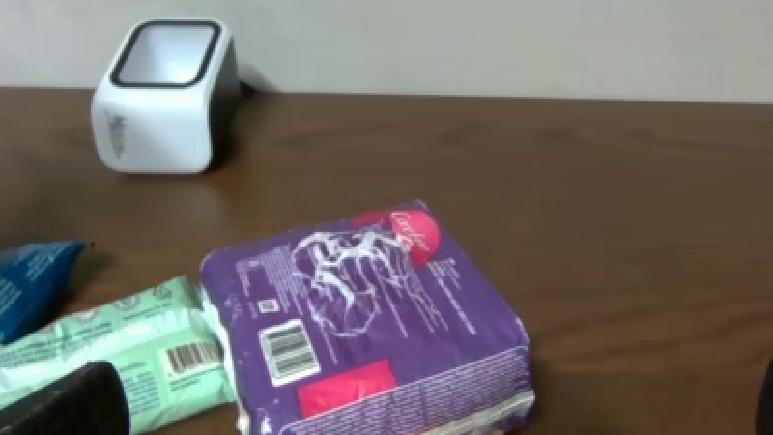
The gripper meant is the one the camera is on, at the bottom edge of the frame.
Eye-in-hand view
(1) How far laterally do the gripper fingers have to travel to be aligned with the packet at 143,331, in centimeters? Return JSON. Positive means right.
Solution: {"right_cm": -13.6}
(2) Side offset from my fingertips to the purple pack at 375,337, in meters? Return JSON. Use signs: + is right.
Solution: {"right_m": -0.024}
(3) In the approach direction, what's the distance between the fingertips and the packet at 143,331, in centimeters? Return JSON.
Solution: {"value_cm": 16.4}
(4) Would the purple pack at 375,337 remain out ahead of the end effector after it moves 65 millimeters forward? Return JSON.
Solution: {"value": true}
